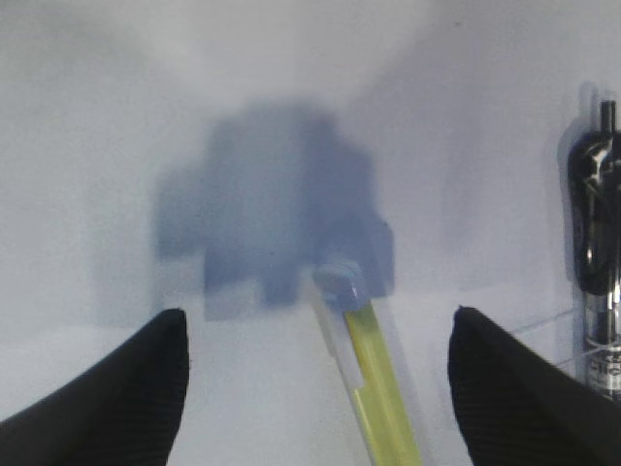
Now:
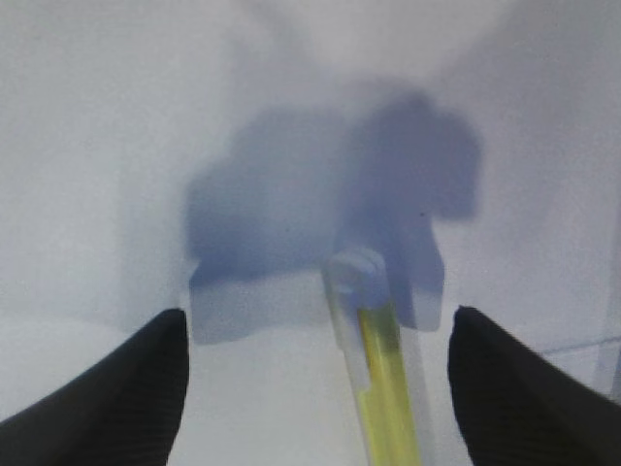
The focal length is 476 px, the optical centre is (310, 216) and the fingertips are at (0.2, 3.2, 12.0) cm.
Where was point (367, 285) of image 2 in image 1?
[349, 291]
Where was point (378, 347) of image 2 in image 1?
[366, 344]
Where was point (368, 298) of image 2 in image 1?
[351, 301]
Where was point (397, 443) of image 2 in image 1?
[395, 436]
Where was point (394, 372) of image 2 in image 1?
[382, 366]
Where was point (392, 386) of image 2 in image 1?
[383, 381]
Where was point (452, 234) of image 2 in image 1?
[413, 236]
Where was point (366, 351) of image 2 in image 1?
[355, 350]
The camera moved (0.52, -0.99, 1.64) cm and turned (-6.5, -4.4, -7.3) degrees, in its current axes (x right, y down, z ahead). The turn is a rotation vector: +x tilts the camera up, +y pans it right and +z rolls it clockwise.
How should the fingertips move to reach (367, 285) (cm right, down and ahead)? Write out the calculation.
Match in image 1: (349, 291)
Lens distortion: small
With the camera's turn undone = (349, 291) rotated by (6.5, 4.4, 7.3) degrees = (379, 244)
Shift in y = 244 − 285 = -41 px
Pixels from centre = 244 − 216 = 28 px
Depth = (focal length × move down − pixels from centre × move ahead) / shift = (476 × (-0.99) − 28 × 1.64) / (-41) = (-471.24 − 45.92) / (-41) = -517.16 / (-41) = 12.6 cm
Right of the camera = (x − centre x) × depth / focal length = (367 − 310) × 12.6 / 476 = 1.5 cm
Down from the camera = (y − centre y) × depth / focal length = (285 − 216) × 12.6 / 476 = 1.8 cm
From the fingertips = (right, down, depth) − fingertips = (1.5, 1.8, 12.6) − (0.2, 3.2, 12.0) = (1.3, -1.4, 0.6) cm
If I closed now, would that point be between the fingertips? maybe
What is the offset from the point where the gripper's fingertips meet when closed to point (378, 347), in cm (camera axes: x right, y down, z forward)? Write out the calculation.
Match in image 1: (366, 344)
Lens distortion: small
With the camera's turn undone = (366, 344) rotated by (6.5, 4.4, 7.3) degrees = (388, 297)
Shift in y = 297 − 347 = -50 px
Pixels from centre = 297 − 216 = 81 px
Depth = (focal length × move down − pixels from centre × move ahead) / shift = (476 × (-0.99) − 81 × 1.64) / (-50) = (-471.24 − 132.84) / (-50) = -604.08 / (-50) = 12.1 cm
Right of the camera = (x − centre x) × depth / focal length = (378 − 310) × 12.1 / 476 = 1.7 cm
Down from the camera = (y − centre y) × depth / focal length = (347 − 216) × 12.1 / 476 = 3.3 cm
From the fingertips = (right, down, depth) − fingertips = (1.7, 3.3, 12.1) − (0.2, 3.2, 12.0) = (1.5, 0.1, 0.1) cm
If I closed now, would that point be between the fingertips? yes
